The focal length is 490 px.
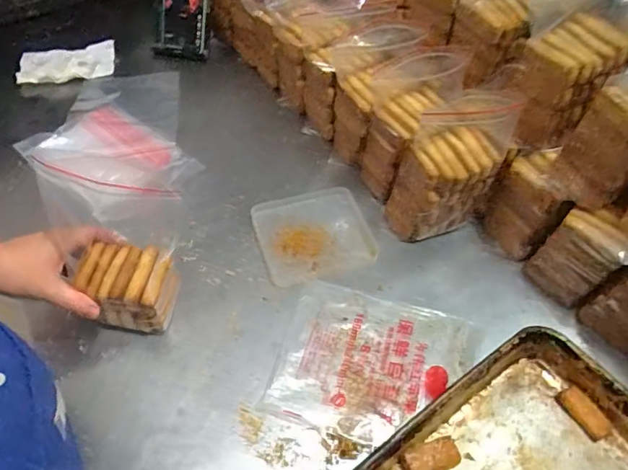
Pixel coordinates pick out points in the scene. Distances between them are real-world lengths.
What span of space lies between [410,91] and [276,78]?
11.42 inches

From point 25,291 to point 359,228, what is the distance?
0.400 meters

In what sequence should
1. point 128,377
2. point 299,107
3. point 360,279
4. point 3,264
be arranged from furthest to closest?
1. point 299,107
2. point 360,279
3. point 128,377
4. point 3,264

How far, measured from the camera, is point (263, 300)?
0.600 meters

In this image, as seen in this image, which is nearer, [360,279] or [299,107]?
[360,279]

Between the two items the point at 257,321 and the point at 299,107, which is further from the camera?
the point at 299,107

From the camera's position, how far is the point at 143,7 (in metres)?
0.938

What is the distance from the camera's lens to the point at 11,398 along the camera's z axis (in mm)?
359

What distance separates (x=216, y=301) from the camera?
0.598 meters

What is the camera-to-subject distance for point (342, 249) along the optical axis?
0.648m

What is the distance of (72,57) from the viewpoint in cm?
84.6

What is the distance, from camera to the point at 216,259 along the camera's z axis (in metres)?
0.632

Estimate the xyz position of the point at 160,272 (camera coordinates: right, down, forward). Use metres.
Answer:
(-0.169, 0.042, 0.539)

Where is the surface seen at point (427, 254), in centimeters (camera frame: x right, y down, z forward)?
(15.6, 2.6, 66.9)

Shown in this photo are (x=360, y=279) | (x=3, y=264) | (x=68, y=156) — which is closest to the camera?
(x=3, y=264)

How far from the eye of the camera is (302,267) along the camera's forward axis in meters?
0.626

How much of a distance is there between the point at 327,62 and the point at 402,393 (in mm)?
472

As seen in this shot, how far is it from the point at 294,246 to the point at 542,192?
1.012 ft

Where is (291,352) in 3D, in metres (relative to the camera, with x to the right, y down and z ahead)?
(-0.025, 0.135, 0.559)

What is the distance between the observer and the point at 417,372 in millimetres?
543

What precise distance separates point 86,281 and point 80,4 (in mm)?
702

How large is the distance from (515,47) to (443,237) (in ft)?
0.830

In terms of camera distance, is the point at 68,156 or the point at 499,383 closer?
the point at 499,383
